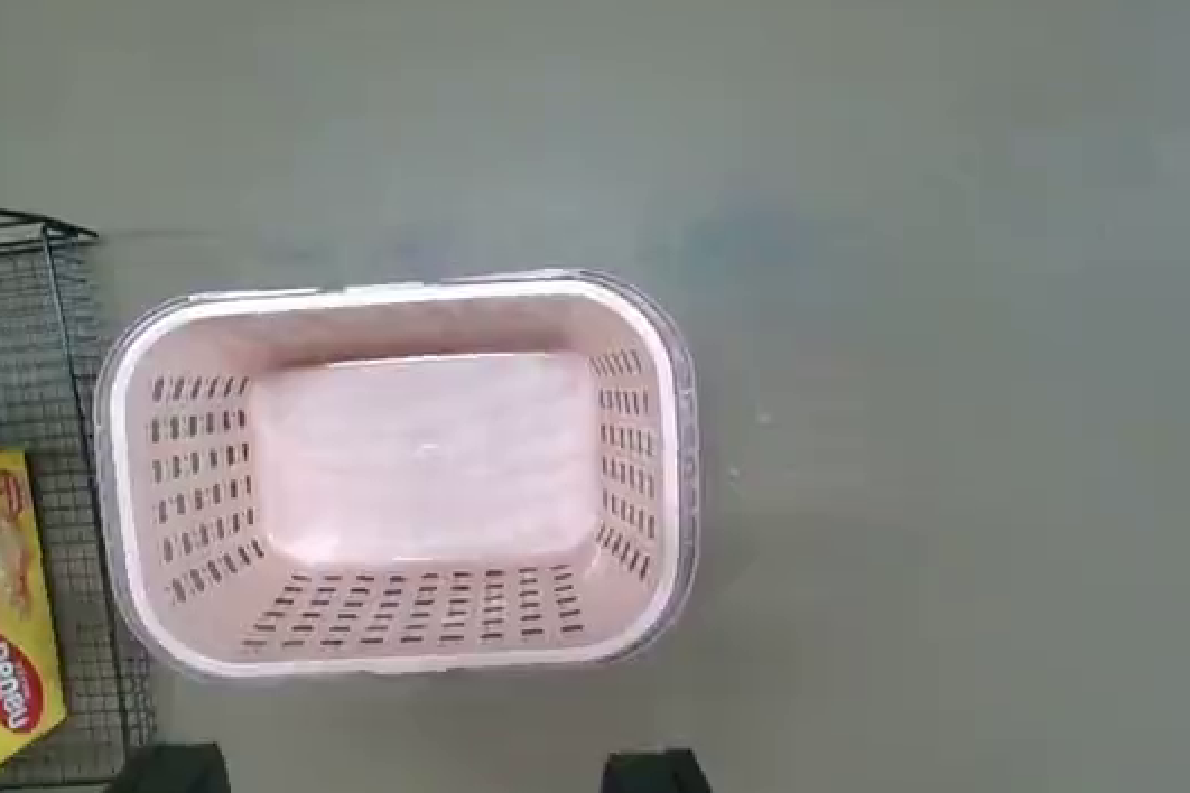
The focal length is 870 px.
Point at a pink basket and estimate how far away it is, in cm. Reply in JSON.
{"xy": [395, 476], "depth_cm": 60.2}
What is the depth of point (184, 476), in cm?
49.8
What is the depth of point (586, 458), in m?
0.594
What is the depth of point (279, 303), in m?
0.432
